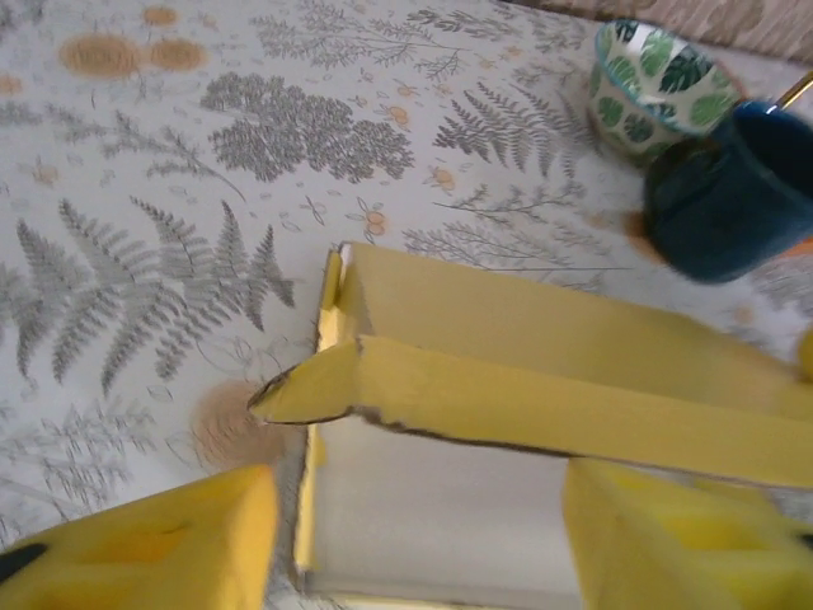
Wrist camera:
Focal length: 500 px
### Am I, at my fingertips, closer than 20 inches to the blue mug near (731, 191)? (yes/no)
Yes

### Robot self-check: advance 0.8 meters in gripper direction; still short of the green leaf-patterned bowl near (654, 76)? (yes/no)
No

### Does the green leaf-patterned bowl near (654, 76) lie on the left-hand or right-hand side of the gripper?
Right

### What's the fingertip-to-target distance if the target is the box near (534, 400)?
About 3.2 centimeters

